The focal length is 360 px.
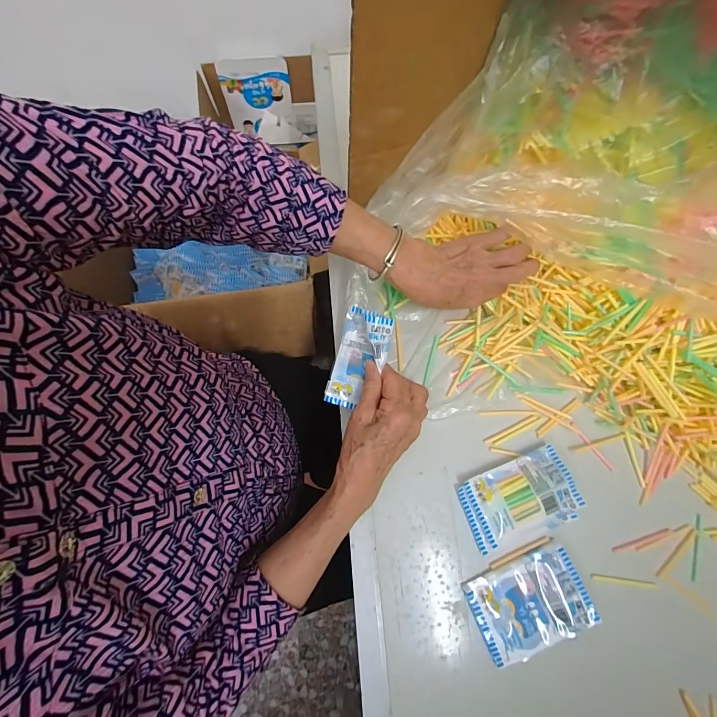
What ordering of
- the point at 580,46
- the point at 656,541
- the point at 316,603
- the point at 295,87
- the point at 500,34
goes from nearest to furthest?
the point at 500,34 → the point at 580,46 → the point at 656,541 → the point at 316,603 → the point at 295,87

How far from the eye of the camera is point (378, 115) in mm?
322

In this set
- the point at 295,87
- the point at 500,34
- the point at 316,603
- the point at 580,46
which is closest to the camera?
the point at 500,34

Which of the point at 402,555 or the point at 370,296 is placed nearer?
the point at 402,555

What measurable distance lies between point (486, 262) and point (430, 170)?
0.121m

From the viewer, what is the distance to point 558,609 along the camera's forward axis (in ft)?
1.092

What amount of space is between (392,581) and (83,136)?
1.366 ft

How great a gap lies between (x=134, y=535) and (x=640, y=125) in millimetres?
544

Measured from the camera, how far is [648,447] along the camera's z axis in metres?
0.380

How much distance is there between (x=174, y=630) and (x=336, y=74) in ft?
2.286

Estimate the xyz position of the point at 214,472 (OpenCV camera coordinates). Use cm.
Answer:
(-11.8, 9.4, 29.6)

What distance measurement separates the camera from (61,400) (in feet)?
0.626

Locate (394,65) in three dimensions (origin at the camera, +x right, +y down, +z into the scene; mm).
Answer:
(30, -238, 292)

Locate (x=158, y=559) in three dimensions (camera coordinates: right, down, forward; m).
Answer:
(-0.133, 0.134, 0.239)

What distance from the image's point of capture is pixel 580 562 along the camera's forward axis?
0.354 metres

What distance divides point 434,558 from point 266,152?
40.0 cm

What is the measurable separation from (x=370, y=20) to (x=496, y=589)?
0.479 metres

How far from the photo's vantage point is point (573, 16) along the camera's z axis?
314mm

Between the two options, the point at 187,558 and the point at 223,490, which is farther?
the point at 223,490

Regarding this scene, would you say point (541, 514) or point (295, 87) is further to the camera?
point (295, 87)

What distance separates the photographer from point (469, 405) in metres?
0.387

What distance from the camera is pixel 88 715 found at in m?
0.202

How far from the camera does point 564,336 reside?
0.394 metres
